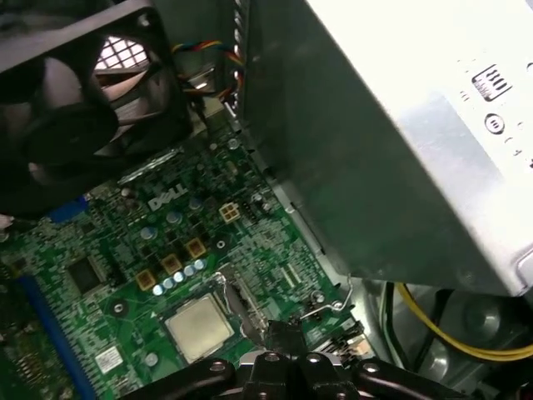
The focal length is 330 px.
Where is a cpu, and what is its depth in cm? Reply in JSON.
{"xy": [197, 327], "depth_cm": 20.4}
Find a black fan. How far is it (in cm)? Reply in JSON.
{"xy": [76, 109], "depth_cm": 11.5}
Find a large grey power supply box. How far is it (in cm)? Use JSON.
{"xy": [400, 166], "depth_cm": 10.0}
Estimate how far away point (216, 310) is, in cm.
20.7
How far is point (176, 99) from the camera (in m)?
0.151
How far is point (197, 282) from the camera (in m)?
0.213
